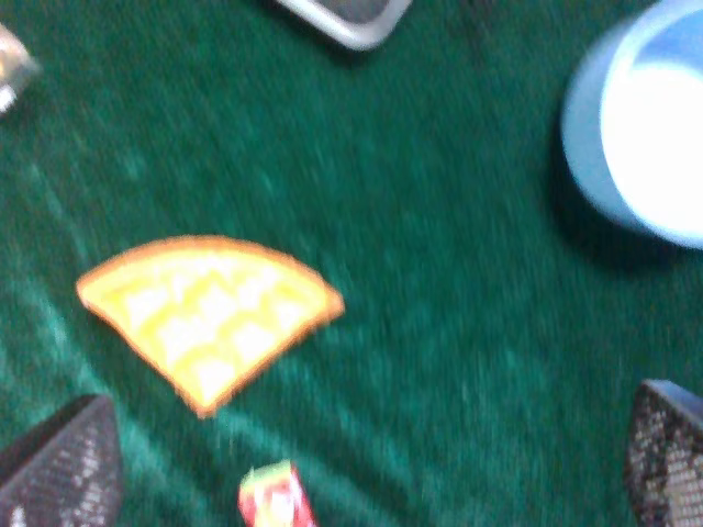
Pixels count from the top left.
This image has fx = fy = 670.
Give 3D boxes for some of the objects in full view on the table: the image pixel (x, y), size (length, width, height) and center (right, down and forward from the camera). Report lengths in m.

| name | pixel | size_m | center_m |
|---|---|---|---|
| waffle slice | [209, 314] | [0.089, 0.084, 0.021] | [-0.063, 0.017, 0.309] |

